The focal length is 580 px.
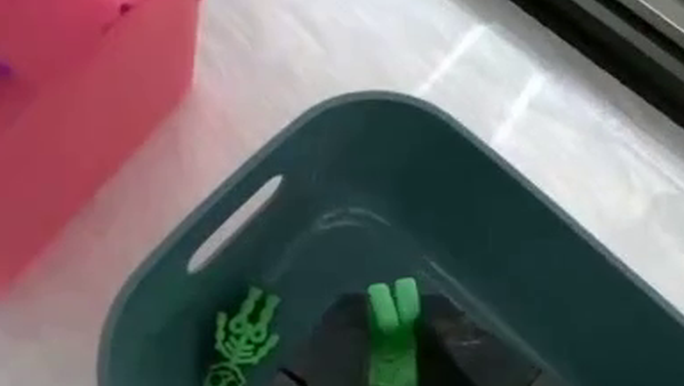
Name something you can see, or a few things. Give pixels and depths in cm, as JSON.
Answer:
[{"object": "teal bin", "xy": [583, 297], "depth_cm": 15.0}]

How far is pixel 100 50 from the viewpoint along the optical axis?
0.434 feet

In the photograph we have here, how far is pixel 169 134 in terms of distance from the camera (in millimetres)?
195

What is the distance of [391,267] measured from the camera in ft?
0.60

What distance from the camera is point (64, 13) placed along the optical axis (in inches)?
7.94

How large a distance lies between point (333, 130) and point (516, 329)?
0.09m

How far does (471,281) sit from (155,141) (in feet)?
0.37

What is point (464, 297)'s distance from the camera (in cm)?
18.1

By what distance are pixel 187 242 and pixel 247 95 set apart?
88 millimetres

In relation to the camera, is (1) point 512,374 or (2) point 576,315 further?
(2) point 576,315

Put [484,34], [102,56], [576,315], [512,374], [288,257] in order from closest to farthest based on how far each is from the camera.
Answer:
[512,374] → [102,56] → [576,315] → [288,257] → [484,34]

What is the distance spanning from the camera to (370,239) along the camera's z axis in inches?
7.31

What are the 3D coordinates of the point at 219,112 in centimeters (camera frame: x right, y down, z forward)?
(-4.2, -2.7, 20.0)

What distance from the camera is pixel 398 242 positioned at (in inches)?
7.31

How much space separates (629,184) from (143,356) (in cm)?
17.6

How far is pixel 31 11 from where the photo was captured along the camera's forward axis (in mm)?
200

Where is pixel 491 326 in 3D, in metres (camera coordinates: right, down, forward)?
(0.047, 0.042, 0.180)
